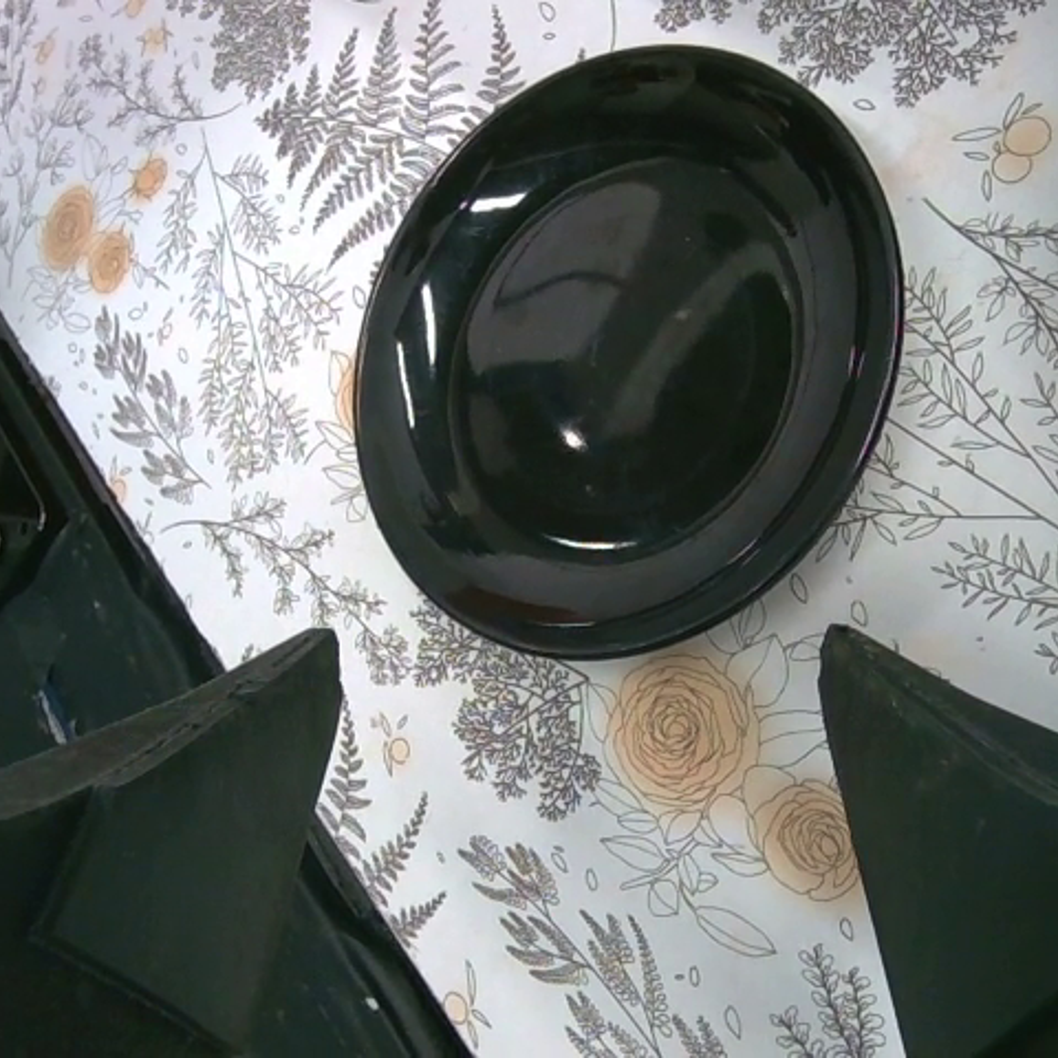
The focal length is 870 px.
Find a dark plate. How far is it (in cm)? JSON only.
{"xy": [633, 329], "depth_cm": 21.2}
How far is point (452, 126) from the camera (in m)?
0.284
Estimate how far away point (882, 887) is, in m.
0.118
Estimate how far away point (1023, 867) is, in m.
0.080
